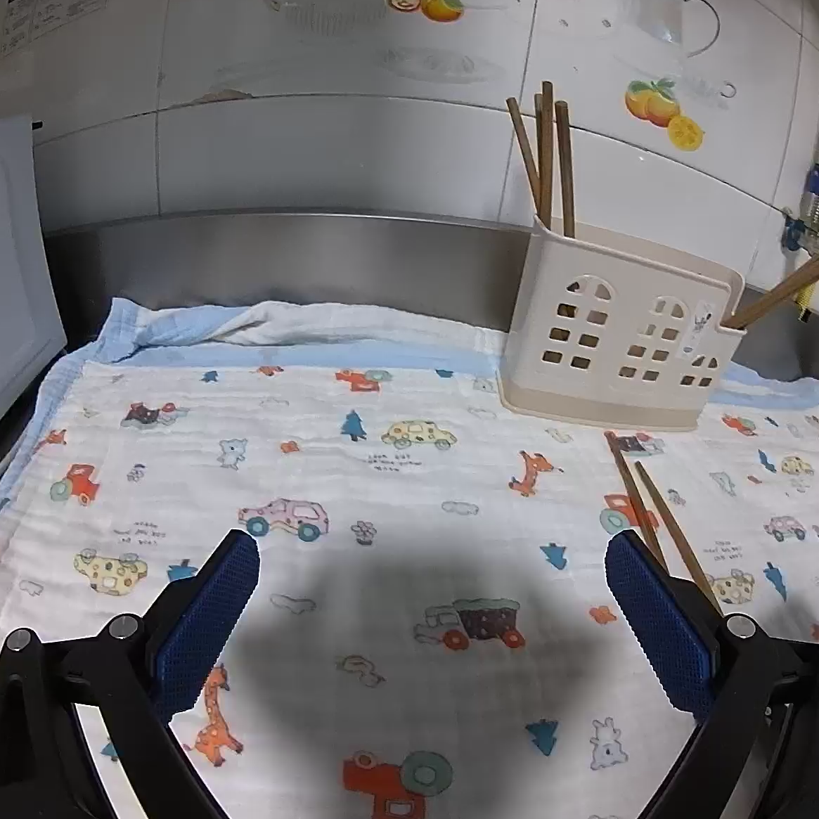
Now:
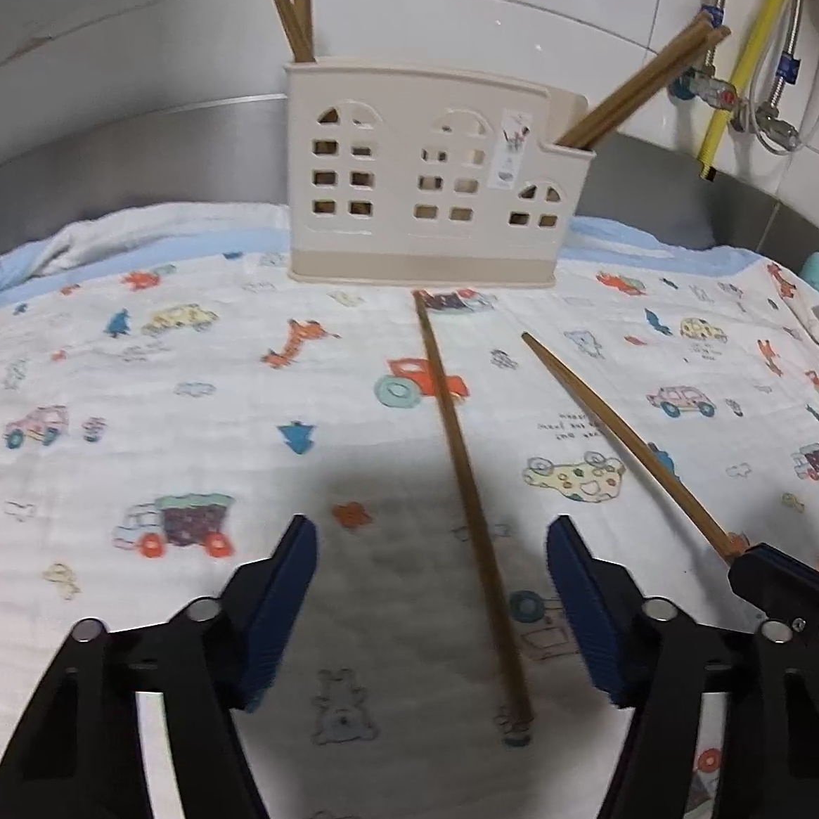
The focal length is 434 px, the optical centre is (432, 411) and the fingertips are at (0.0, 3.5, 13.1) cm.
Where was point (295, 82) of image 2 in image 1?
[551, 249]
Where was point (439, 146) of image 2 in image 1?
[649, 323]
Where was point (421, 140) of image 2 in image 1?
[639, 318]
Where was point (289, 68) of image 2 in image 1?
[549, 234]
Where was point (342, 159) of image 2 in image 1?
[578, 323]
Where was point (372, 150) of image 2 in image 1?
[602, 320]
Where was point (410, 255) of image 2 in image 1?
[602, 402]
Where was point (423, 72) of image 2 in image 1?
[653, 265]
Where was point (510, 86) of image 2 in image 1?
[707, 281]
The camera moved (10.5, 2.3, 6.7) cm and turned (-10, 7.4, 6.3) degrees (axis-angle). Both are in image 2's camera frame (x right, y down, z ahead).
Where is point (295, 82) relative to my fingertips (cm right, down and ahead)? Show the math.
Match in image 1: (551, 249)
Lens distortion: too large to triangulate
Depth by eye ≈ 17.3 cm
Right of the camera ≈ -7.3 cm
Down from the camera ≈ -17.5 cm
From the fingertips = (right, down, depth) - fingertips = (-7.3, -17.5, 17.3) - (0.0, 3.5, 13.1) = (-7.3, -21.0, 4.2) cm
Between the fingers? no
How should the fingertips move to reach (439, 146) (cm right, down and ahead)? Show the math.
Match in image 1: (649, 323)
Lens distortion: too large to triangulate
Depth by eye ≈ 21.2 cm
Right of the camera ≈ 0.4 cm
Down from the camera ≈ -14.9 cm
From the fingertips = (right, down, depth) - fingertips = (0.4, -14.9, 21.2) - (0.0, 3.5, 13.1) = (0.4, -18.4, 8.1) cm
Between the fingers? no
